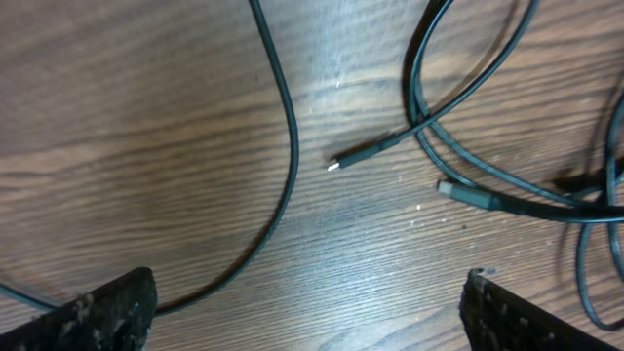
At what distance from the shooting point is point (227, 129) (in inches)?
6.54

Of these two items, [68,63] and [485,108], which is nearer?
[68,63]

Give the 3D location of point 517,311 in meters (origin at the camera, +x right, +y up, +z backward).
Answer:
(0.046, -0.031, -0.071)

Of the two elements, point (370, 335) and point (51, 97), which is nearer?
point (51, 97)

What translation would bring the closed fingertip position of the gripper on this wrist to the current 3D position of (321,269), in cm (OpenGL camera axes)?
(0.6, -2.5, -10.3)

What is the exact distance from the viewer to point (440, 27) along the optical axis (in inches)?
6.35

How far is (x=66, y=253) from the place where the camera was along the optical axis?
0.178 meters

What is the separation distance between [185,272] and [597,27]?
26.8 centimetres

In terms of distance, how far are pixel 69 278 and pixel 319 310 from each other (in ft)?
0.495

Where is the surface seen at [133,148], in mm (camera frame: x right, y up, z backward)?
(-94, 14, -164)

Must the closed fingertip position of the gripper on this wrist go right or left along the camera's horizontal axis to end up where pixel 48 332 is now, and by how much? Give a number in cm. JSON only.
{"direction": "left", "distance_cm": 4.8}

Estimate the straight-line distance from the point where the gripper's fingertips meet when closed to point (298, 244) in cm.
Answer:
9.6

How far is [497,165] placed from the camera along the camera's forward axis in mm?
189

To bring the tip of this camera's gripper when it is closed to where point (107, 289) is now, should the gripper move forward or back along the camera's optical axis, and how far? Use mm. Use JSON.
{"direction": "back", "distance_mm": 19}

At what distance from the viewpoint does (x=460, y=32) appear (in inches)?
6.42

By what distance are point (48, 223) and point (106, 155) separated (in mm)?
53

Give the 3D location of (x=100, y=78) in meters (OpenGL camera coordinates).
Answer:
(-0.103, 0.048, -0.153)

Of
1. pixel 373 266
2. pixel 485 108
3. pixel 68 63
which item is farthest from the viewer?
pixel 373 266

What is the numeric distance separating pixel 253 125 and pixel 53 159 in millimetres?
105

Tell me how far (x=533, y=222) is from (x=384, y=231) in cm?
10.0

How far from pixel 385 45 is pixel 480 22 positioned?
0.168ft

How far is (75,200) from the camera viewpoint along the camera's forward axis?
6.67 inches

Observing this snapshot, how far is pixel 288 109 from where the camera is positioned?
165 mm

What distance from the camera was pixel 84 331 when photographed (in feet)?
0.218

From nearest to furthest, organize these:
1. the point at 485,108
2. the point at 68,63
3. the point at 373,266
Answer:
the point at 68,63 → the point at 485,108 → the point at 373,266

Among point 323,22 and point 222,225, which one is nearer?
point 323,22

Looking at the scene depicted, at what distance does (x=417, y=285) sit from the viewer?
0.685 feet
